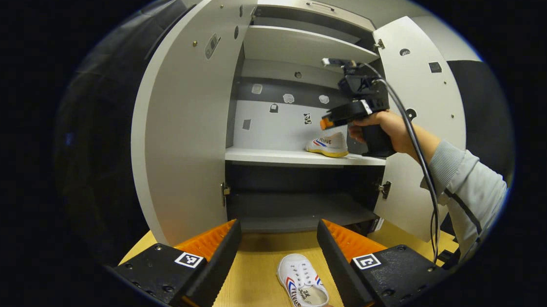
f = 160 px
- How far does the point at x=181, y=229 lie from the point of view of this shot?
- 11.4 centimetres
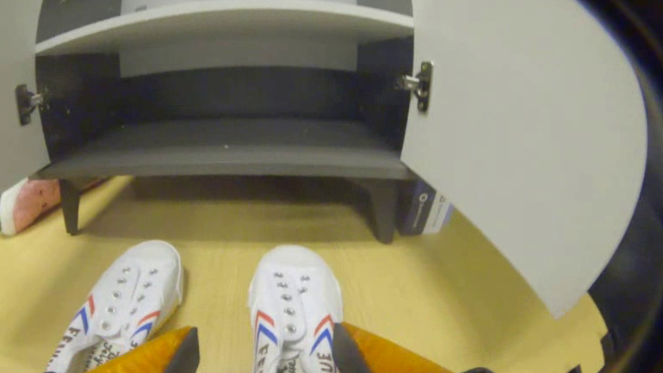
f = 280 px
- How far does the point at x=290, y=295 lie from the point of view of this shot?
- 20.8 centimetres
